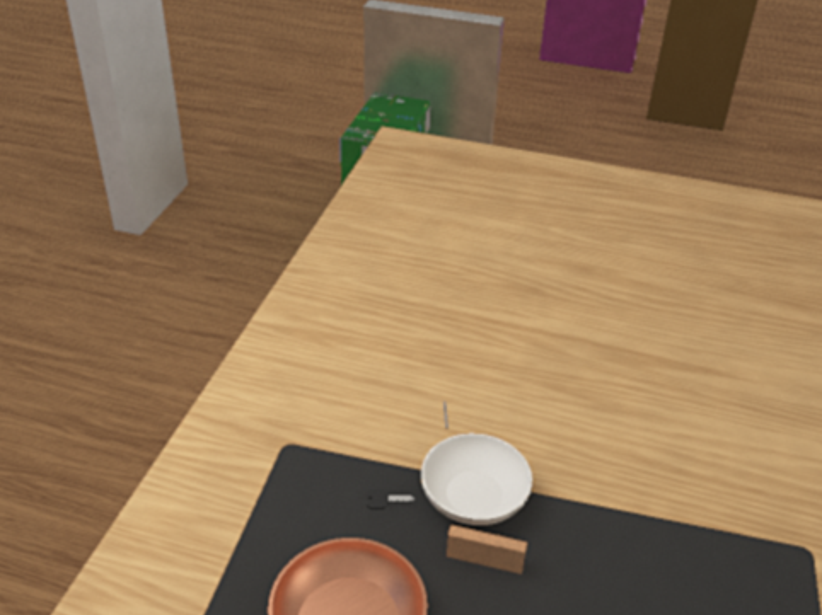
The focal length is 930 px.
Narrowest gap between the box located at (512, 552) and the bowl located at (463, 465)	0.015 m
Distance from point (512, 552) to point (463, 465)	0.141 m
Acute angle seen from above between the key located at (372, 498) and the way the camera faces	88 degrees
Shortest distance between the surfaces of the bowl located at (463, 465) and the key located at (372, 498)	0.021 m
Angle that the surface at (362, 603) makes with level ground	0 degrees
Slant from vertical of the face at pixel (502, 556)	1 degree
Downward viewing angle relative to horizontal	39 degrees
